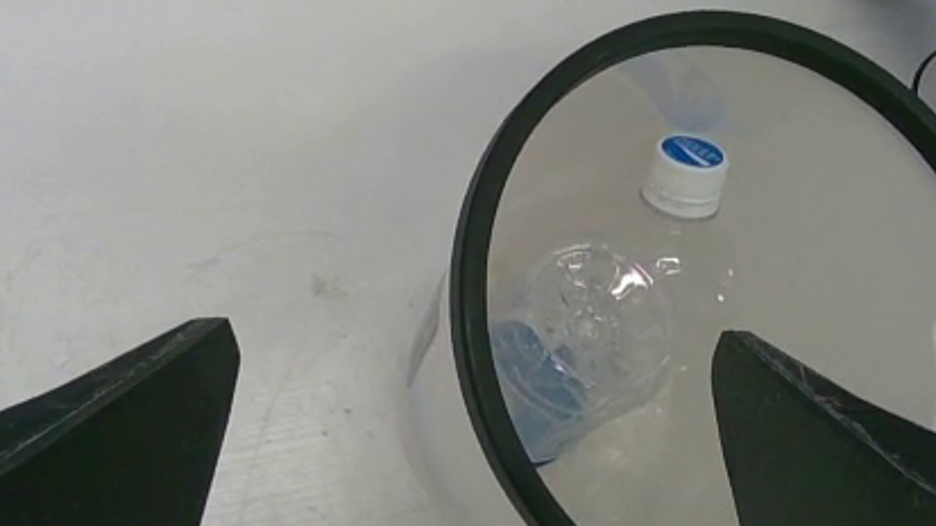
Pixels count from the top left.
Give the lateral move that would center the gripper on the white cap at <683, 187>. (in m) right 0.073
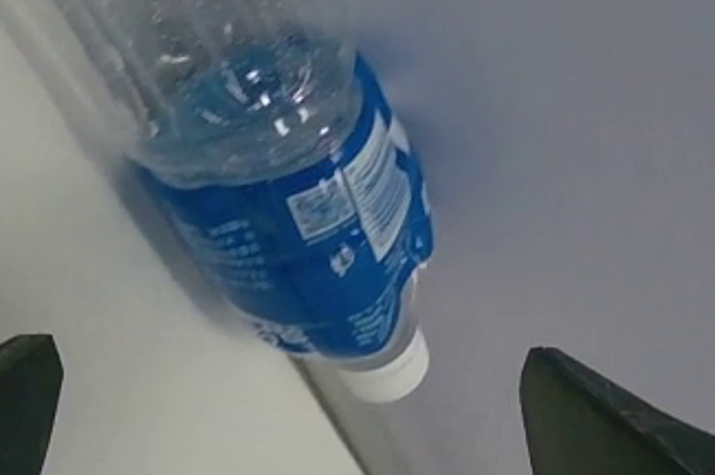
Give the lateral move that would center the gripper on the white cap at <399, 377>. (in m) right 0.031
